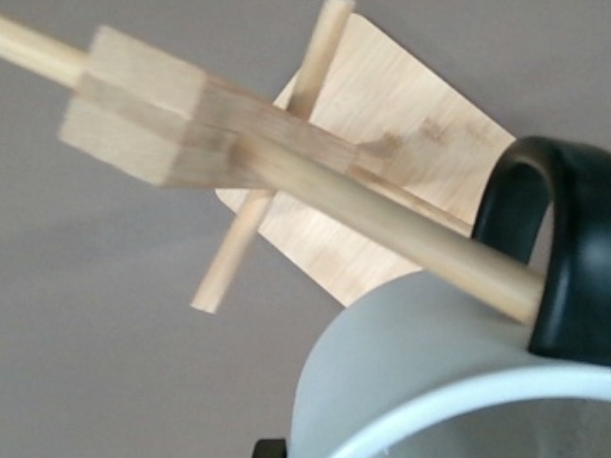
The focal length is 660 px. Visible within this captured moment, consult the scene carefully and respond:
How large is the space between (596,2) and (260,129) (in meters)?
0.355

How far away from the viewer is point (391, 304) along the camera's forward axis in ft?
0.513

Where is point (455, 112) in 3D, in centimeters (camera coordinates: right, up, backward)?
(10.0, 7.7, -43.7)

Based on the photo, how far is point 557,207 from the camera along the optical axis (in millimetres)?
108

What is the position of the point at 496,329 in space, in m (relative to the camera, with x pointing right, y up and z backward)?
(0.036, -0.019, -0.122)

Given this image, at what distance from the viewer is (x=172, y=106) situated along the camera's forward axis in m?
0.130

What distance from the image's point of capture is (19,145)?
52.4 centimetres

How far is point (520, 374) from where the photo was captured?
0.324 ft

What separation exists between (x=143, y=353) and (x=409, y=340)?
0.417m

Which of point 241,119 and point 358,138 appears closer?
point 241,119

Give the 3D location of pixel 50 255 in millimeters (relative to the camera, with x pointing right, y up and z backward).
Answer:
(-201, -21, -525)

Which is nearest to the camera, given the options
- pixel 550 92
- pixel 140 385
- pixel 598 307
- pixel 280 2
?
pixel 598 307

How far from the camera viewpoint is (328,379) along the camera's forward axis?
0.454 feet

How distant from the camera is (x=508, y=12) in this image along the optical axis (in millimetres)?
437

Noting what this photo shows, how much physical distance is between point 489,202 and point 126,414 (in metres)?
0.437

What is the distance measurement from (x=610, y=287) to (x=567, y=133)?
363 millimetres

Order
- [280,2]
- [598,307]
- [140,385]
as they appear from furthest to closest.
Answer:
[140,385] → [280,2] → [598,307]

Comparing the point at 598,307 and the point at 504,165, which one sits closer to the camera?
the point at 598,307

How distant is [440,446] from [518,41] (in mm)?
332

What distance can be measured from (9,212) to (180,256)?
0.487 ft

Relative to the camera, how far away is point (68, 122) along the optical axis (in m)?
0.133

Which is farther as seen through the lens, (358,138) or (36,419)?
(36,419)

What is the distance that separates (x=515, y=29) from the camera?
437mm
